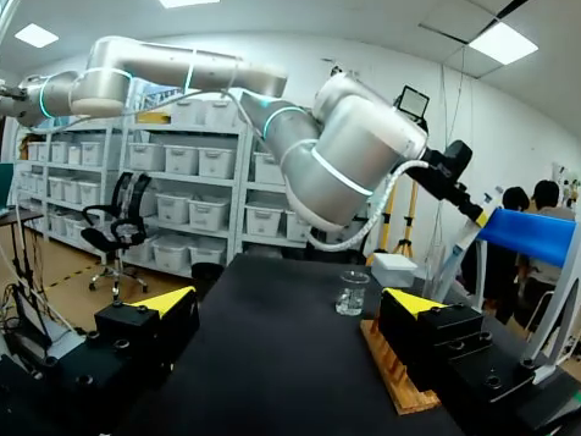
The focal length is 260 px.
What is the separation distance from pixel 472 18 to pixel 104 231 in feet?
11.490

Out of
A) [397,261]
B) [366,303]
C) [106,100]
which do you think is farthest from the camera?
[397,261]

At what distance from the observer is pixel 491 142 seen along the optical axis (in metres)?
2.387

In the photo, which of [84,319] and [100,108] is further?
[84,319]

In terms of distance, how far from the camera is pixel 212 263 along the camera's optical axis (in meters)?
2.054

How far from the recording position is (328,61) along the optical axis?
2.308 metres

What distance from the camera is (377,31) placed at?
6.449ft

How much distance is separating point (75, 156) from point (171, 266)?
1.677m

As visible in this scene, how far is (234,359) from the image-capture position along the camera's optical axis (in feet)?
1.119

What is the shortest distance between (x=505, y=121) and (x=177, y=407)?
154.77 inches

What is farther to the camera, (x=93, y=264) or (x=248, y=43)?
(x=248, y=43)

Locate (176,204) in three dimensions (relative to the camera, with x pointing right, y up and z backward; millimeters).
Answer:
(-944, 102, -1987)

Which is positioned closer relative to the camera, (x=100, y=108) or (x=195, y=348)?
(x=195, y=348)

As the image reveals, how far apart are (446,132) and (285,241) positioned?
2126 millimetres

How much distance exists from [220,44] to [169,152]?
141.8 cm

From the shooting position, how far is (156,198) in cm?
211.4

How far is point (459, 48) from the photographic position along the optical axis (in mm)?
1796

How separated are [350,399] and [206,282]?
1.779 m

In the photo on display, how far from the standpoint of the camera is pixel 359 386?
0.981 feet

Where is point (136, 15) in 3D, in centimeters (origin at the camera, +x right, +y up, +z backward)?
(-165.2, 210.5, -170.6)

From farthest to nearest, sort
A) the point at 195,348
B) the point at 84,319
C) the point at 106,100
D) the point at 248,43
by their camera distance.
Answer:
1. the point at 248,43
2. the point at 84,319
3. the point at 106,100
4. the point at 195,348

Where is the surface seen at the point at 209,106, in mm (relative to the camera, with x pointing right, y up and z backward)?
(-681, 920, -1935)

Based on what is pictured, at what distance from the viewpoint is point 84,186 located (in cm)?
201.6
